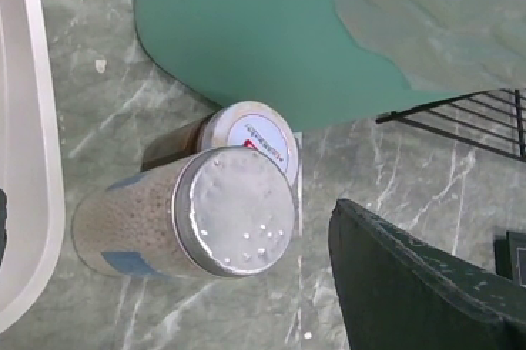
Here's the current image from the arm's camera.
left or right for the white-capped jar at <210, 215> -> right
How much approach distance remains between the fingertips and the white-capped jar at <210, 215>? Use cm. -> approx. 4.3 cm
